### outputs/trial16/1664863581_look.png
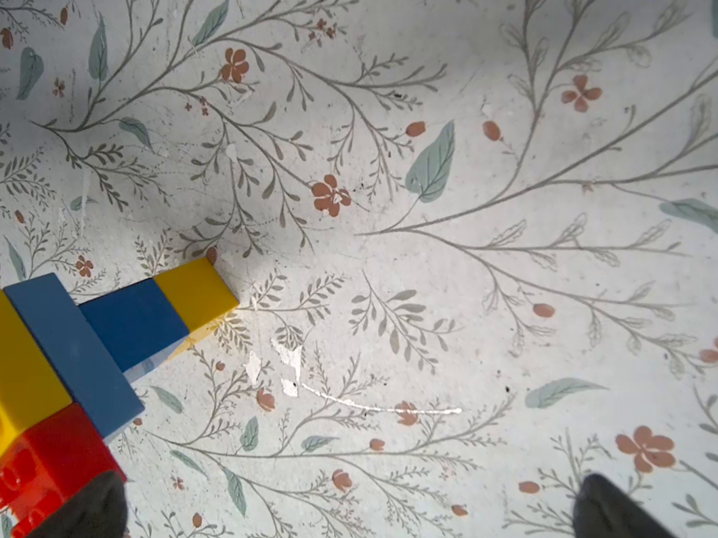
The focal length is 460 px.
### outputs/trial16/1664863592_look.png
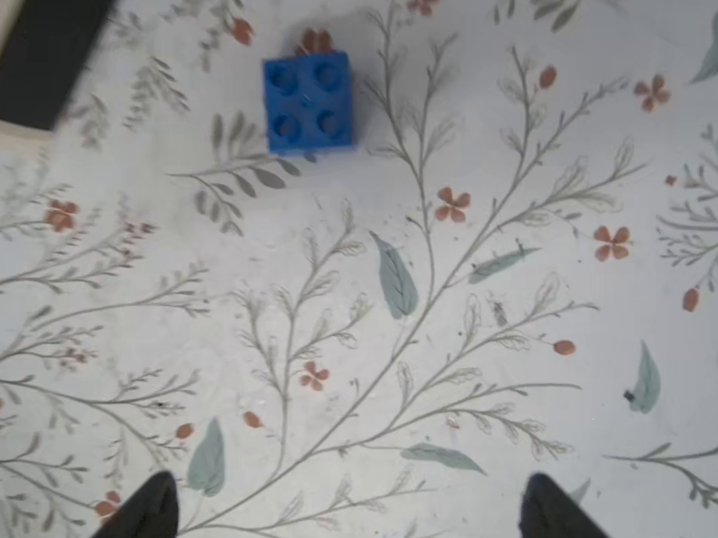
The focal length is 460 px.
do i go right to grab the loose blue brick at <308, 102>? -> Nope
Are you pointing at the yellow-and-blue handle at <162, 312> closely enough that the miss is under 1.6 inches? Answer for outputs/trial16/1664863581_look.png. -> Nope
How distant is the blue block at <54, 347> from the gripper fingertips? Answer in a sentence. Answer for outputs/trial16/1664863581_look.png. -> The distance from the fingertips to the blue block at <54, 347> is 5.2 inches.
